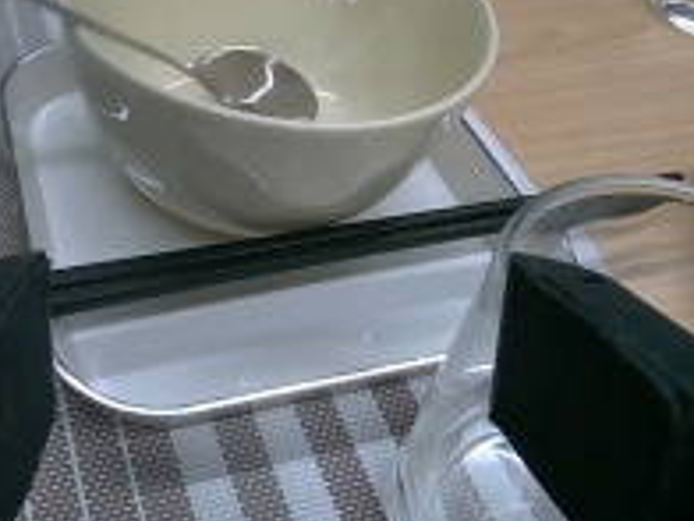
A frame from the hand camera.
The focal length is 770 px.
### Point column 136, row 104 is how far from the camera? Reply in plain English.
The distance between the lens and point column 136, row 104 is 17.8 centimeters.

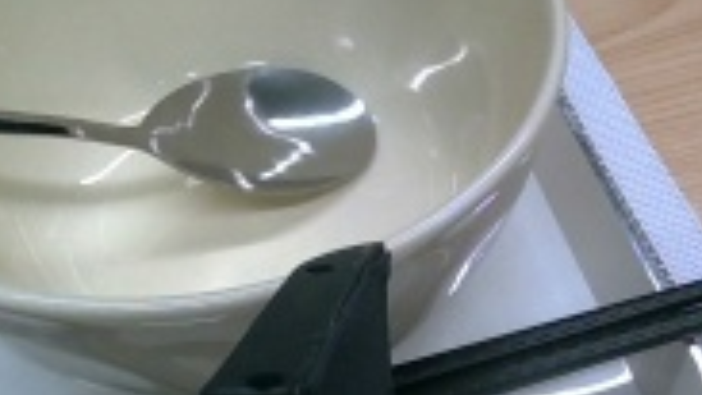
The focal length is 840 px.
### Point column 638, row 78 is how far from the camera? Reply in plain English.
The distance between the lens and point column 638, row 78 is 22.6 centimeters.

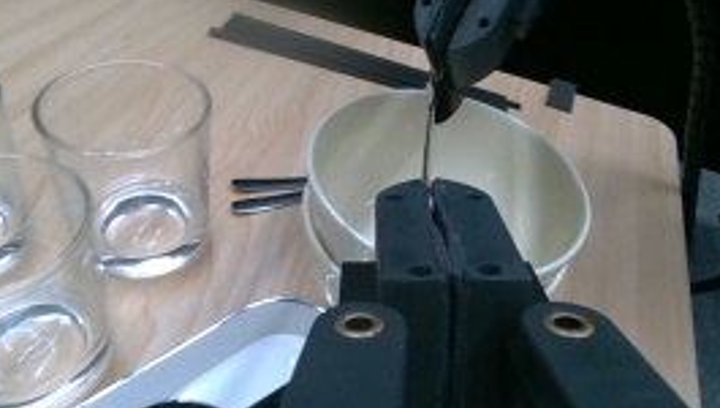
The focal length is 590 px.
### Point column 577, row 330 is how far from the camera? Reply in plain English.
The distance between the lens and point column 577, row 330 is 7.1 centimeters.

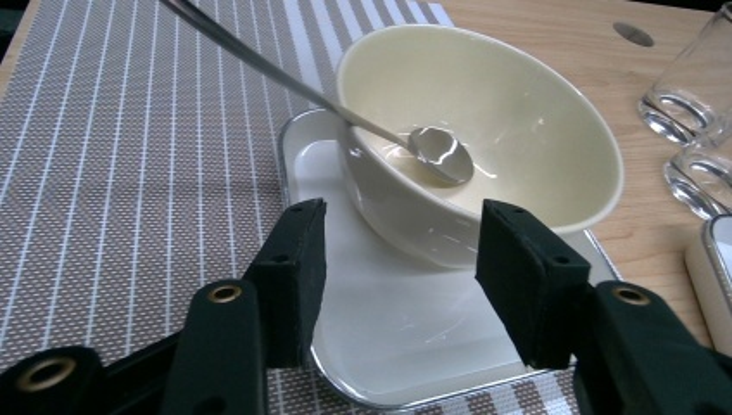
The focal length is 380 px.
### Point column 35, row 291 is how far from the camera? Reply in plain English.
The distance between the lens and point column 35, row 291 is 14.0 centimeters.

